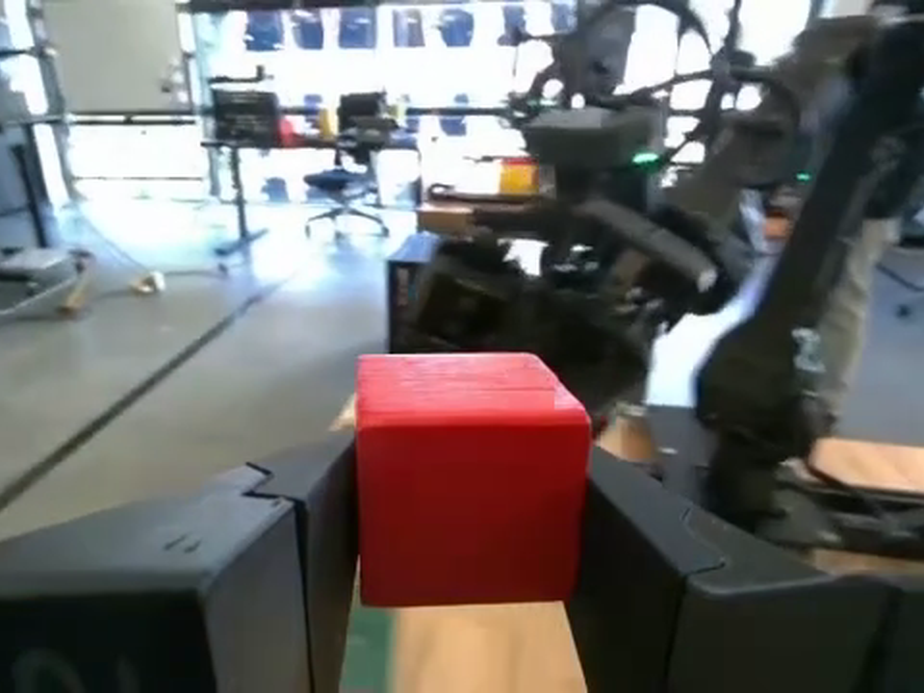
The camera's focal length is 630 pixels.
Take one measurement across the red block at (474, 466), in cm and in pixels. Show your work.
Physical span ≈ 3.5 cm
Edges: (474, 355), (474, 603)
Apparent span = 603 - 355 = 248 px
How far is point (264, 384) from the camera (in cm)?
265.9
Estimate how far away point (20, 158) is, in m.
3.88
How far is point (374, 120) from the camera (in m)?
4.10
